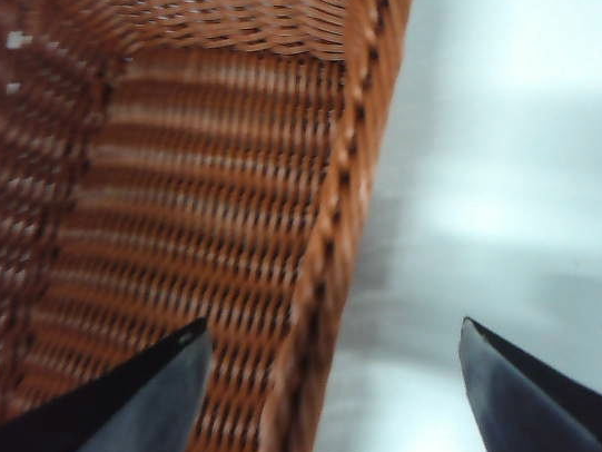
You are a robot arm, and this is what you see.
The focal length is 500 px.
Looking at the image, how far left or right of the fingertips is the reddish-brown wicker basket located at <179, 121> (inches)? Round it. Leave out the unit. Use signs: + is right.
-3
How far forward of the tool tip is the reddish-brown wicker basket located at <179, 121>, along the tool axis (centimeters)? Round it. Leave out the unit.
13
